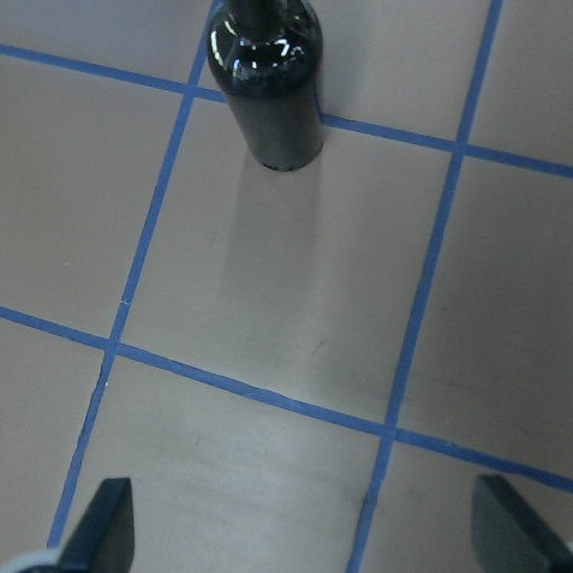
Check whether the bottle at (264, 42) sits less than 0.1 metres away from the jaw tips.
nope

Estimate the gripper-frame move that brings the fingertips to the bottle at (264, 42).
left by 0.007 metres, up by 0.180 metres and forward by 0.173 metres

